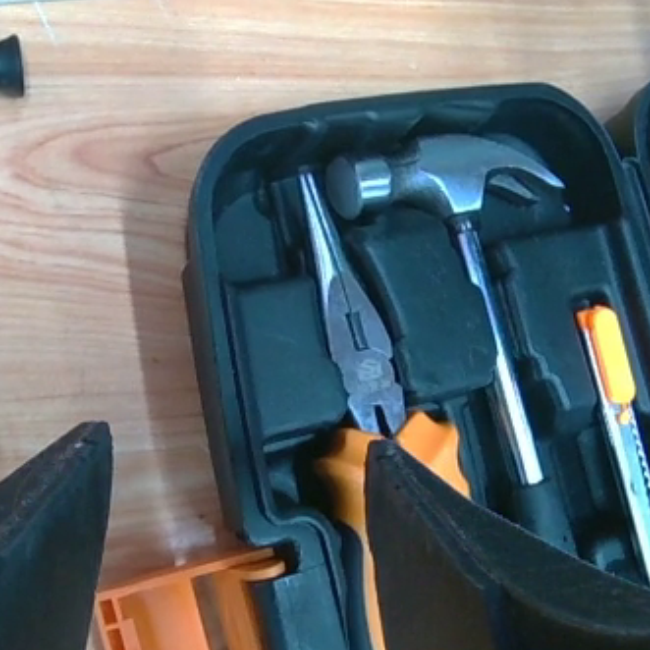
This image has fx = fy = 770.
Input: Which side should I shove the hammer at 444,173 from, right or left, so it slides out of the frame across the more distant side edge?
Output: right
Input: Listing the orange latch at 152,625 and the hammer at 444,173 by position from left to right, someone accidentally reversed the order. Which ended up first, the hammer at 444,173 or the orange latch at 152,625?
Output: the hammer
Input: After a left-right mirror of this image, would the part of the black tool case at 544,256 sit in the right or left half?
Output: left
